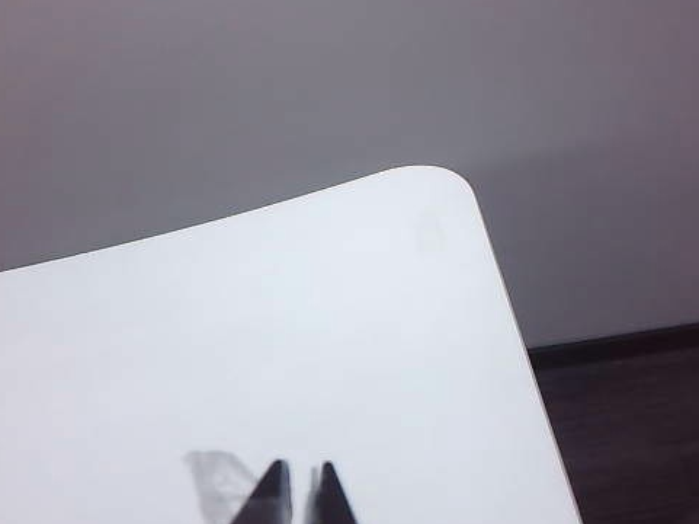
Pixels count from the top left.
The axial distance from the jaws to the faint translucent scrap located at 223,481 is 151 mm.
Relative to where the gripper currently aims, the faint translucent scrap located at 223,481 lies 65 mm to the left and 207 mm down.
